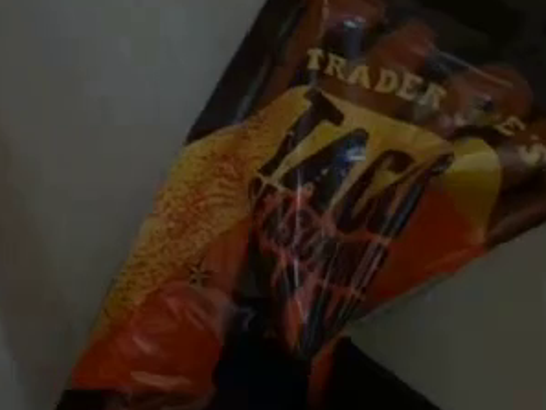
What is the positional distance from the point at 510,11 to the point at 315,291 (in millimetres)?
71

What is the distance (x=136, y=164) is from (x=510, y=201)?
0.07 metres

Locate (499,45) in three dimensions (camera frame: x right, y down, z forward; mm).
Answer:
(44, -31, 120)

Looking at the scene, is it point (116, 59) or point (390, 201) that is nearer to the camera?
point (390, 201)

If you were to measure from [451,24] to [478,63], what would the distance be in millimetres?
10

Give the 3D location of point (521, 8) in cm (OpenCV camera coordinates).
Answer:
(5.0, -3.9, 12.5)

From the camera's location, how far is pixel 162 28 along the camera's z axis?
13.3 cm

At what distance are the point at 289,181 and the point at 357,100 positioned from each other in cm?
2.0

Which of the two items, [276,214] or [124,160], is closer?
[276,214]

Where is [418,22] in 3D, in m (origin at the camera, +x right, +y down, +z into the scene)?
(0.028, -0.035, 0.120)

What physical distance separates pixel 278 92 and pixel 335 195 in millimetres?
24

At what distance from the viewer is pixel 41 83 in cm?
13.2

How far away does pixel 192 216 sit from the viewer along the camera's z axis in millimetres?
112

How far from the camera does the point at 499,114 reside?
113 millimetres

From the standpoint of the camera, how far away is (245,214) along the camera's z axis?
0.11 m

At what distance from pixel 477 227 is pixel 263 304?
40 millimetres

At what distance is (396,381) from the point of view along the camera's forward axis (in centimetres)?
8.3

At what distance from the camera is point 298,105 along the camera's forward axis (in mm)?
114

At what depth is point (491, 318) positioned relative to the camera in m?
0.12

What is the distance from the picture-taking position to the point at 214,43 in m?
0.13

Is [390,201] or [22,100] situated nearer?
[390,201]
